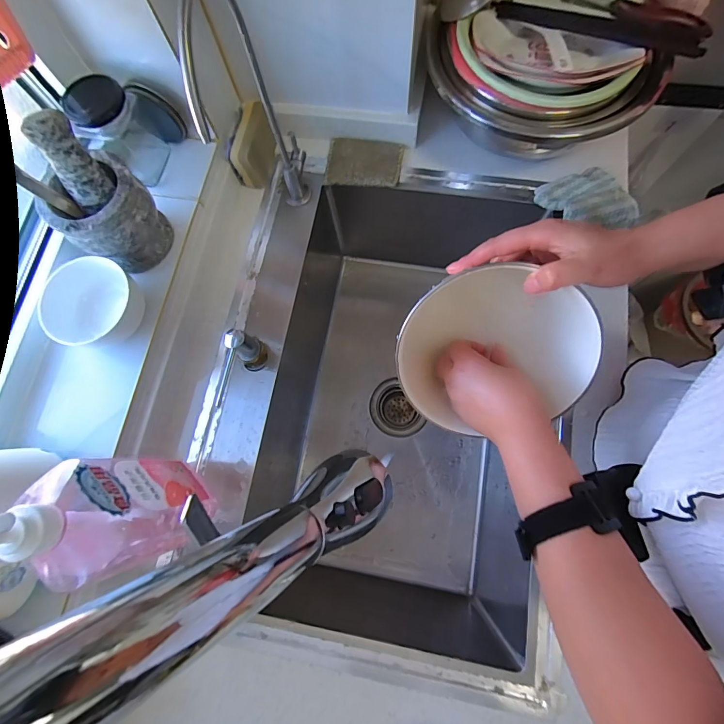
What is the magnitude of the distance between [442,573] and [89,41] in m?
0.86

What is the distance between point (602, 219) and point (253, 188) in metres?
0.51

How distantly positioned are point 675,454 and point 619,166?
49.2cm

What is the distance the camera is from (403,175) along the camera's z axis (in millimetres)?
590

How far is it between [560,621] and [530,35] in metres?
0.69

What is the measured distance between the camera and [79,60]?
46.1cm

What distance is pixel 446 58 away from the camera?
1.644 feet

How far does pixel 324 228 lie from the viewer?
0.81 metres

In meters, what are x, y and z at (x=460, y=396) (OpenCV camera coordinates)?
(0.096, 0.034, 0.372)

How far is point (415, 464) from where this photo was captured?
2.253 ft

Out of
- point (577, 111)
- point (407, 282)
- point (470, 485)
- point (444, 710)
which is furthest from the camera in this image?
point (407, 282)

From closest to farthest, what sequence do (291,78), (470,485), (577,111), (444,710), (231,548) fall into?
(231,548) → (444,710) → (577,111) → (291,78) → (470,485)

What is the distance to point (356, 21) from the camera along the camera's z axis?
18.04 inches

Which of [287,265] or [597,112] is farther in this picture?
[287,265]

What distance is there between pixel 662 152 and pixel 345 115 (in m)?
0.67

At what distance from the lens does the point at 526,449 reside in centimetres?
31.1

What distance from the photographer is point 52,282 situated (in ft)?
1.43

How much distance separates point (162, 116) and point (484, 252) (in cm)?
45.9

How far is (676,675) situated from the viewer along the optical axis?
20.8 centimetres

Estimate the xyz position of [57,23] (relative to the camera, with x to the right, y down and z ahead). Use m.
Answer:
(-0.339, -0.377, 0.424)

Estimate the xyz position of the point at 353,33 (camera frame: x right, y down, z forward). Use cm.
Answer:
(-1.0, -40.6, 47.2)

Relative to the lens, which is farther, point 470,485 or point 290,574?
point 470,485

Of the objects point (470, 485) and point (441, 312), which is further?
point (470, 485)
